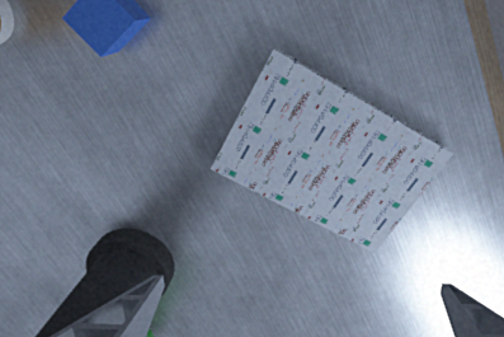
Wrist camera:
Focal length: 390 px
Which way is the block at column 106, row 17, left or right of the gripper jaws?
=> left
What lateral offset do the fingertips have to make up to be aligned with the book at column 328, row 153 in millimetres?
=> 22mm right
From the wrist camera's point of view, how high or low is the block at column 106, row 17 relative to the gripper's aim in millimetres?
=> 81mm up
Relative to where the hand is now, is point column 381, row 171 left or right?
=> right
